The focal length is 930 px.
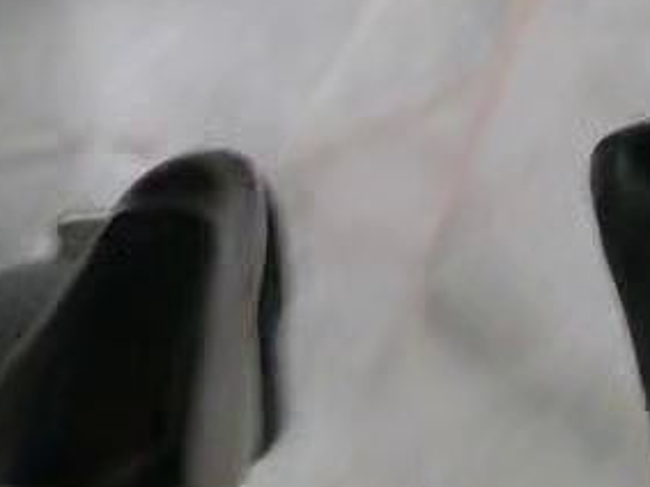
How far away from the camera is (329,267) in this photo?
2.006 feet

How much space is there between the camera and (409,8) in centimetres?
58.0

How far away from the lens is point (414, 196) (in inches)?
23.67

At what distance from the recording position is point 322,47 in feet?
1.93

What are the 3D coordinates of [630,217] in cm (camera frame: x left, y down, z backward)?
(-3.0, -0.3, -9.2)

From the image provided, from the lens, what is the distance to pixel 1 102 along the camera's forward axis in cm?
60.8

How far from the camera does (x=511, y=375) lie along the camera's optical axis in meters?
0.62

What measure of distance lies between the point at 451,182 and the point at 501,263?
0.201 ft

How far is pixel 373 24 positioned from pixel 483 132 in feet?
0.32

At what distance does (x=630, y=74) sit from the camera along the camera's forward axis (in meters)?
0.58

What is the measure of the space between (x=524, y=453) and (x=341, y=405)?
0.12m

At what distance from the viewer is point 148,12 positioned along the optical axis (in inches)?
23.24

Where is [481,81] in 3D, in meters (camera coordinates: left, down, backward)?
(-0.099, -0.104, -0.587)

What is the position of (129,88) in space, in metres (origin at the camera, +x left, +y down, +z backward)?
(0.130, -0.103, -0.599)

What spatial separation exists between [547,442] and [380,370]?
11.8 centimetres

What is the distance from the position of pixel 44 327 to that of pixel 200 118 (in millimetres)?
546

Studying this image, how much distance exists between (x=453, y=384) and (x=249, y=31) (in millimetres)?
267

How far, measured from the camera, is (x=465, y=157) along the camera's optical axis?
59.5 cm
